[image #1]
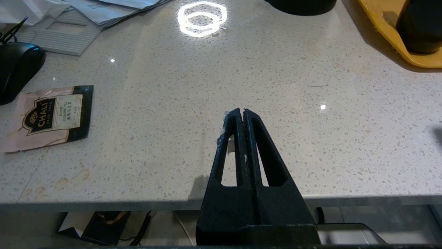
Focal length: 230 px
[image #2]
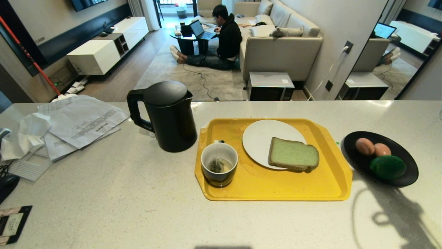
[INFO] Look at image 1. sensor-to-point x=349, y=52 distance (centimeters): 35
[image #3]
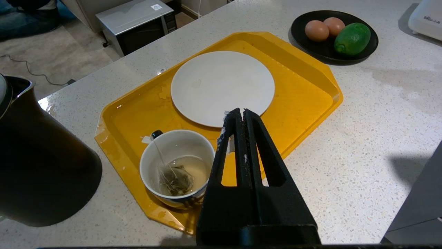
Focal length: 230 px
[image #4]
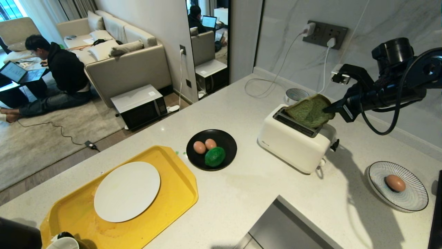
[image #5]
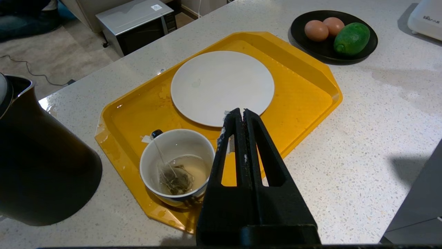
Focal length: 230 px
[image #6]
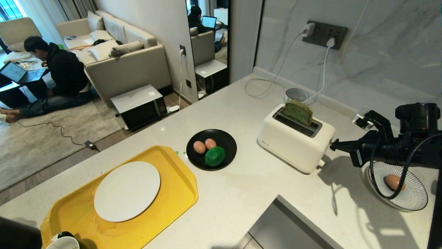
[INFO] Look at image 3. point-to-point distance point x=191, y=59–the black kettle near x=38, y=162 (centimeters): 33
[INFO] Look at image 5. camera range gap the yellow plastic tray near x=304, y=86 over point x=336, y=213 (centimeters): 14
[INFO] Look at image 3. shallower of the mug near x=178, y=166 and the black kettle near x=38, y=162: black kettle
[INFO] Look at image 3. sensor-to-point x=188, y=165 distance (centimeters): 34
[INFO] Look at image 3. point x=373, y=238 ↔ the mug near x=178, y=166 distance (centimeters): 29
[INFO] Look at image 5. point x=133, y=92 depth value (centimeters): 45
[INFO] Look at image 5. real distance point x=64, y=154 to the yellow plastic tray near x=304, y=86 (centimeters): 44
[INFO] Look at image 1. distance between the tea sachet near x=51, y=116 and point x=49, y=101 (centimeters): 3
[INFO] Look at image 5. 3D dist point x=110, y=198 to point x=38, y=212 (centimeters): 9
